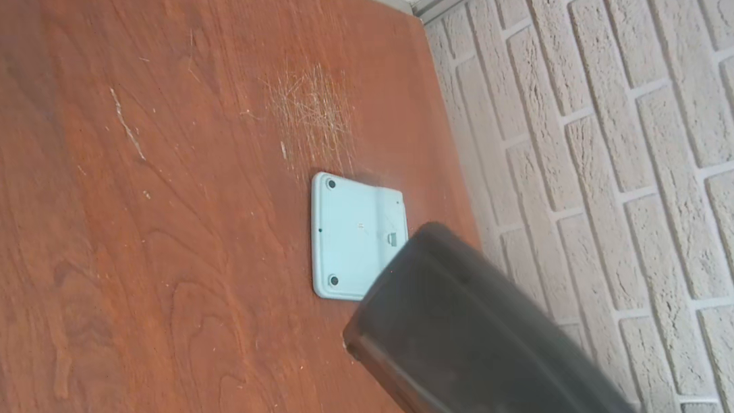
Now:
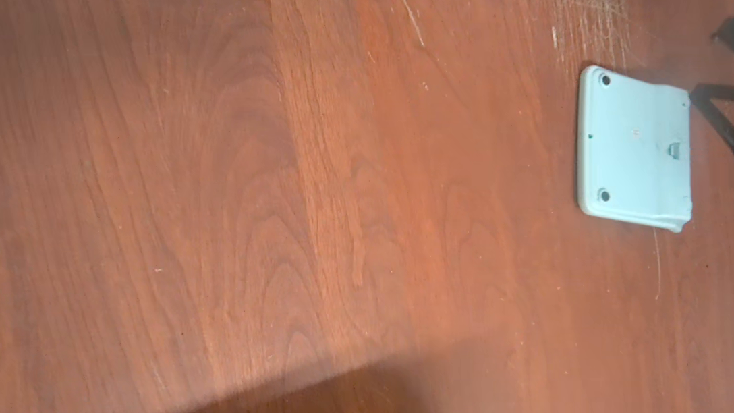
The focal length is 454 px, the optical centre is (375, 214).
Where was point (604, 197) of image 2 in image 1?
[334, 281]
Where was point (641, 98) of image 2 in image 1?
[364, 197]
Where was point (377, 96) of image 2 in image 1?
[88, 205]
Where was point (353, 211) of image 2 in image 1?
[56, 320]
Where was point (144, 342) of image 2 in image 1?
out of view
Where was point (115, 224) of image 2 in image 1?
out of view
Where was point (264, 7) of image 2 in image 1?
out of view
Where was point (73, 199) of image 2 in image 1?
out of view
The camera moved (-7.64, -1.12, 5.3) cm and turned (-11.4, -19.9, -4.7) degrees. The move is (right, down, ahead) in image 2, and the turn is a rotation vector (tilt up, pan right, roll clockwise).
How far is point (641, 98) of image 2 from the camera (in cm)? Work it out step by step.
Same point in image 1: (364, 197)
Lens distortion: small
Corrected for the turn = (364, 197) rotated by (11.4, 19.9, 4.7) degrees = (535, 106)
Disparity in x = 535 − 641 = -106 px
Pixels from centre = 535 − 375 = 160 px
Depth = (focal length × move right − pixels from centre × move ahead) ÷ disparity = (454 × (-7.64) − 160 × 5.3) ÷ (-106) = (-3468.56 − 848) ÷ (-106) = -4316.56 ÷ (-106) = 40.7 cm
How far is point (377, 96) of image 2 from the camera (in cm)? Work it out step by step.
Same point in image 1: (88, 205)
Lens distortion: small
Corrected for the turn = (88, 205) rotated by (11.4, 19.9, 4.7) degrees = (276, 105)
Disparity in x = 276 − 377 = -101 px
Pixels from centre = 276 − 375 = -99 px
Depth = (focal length × move right − pixels from centre × move ahead) ÷ disparity = (454 × (-7.64) − (-99) × 5.3) ÷ (-101) = (-3468.56 − (-524.7)) ÷ (-101) = -2943.86 ÷ (-101) = 29.1 cm
